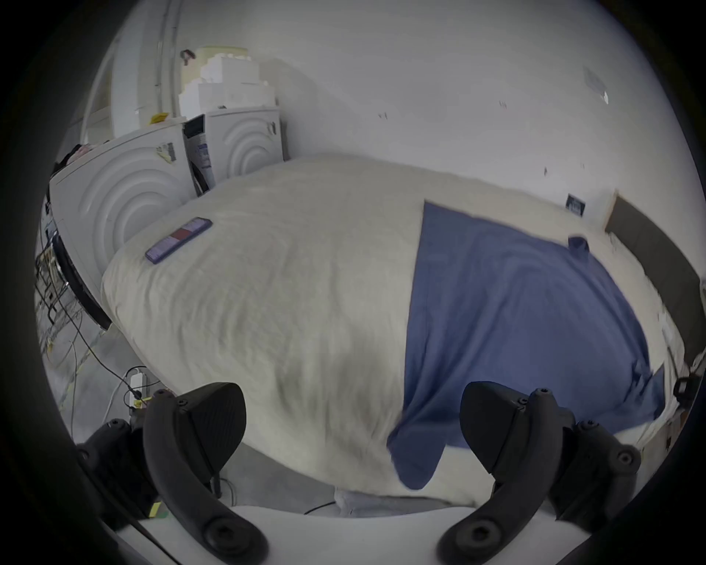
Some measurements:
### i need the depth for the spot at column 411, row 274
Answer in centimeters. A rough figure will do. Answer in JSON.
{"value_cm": 27}

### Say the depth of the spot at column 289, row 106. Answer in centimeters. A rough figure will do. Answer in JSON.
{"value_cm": 97}

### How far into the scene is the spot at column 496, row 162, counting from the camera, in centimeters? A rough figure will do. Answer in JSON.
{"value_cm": 83}

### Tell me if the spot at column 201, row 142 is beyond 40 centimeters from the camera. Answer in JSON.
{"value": true}

